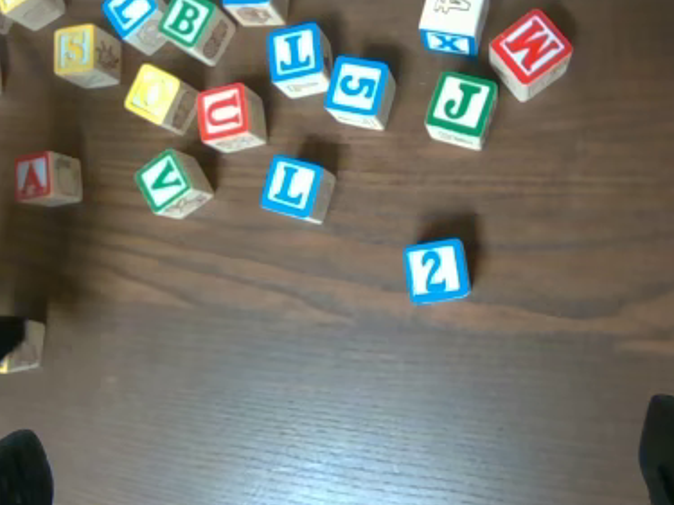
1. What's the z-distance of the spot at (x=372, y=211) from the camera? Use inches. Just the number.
13
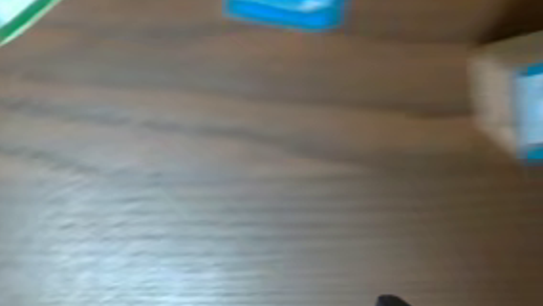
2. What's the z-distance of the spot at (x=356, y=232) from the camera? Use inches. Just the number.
9
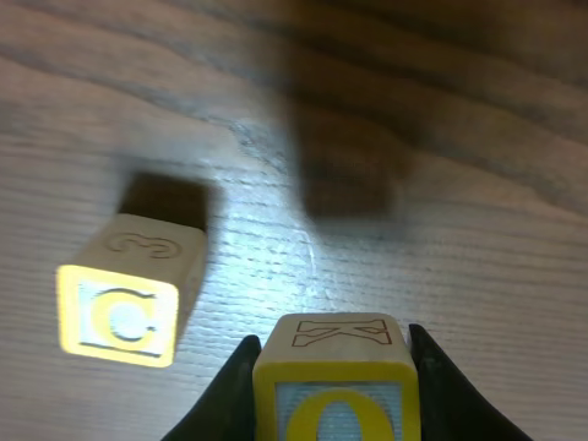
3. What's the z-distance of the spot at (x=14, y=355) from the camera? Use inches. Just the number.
6
